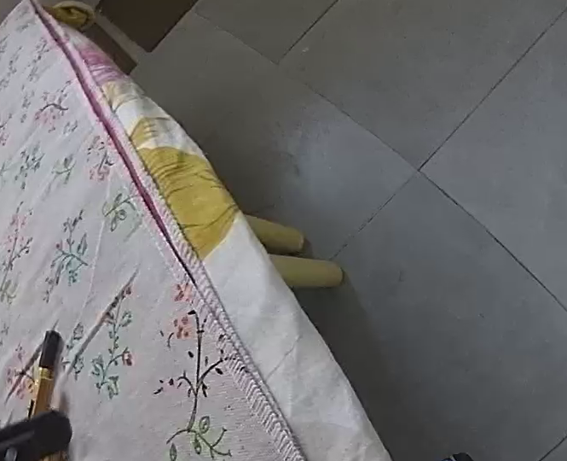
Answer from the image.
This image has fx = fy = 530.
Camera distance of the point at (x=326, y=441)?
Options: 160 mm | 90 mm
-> 160 mm
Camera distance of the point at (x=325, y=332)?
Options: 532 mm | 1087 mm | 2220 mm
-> 532 mm
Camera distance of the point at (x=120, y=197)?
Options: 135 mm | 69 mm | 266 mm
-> 266 mm
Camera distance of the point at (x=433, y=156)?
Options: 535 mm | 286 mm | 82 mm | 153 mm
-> 535 mm
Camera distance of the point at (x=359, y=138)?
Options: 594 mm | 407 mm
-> 594 mm
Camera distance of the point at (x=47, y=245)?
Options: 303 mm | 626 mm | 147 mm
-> 303 mm
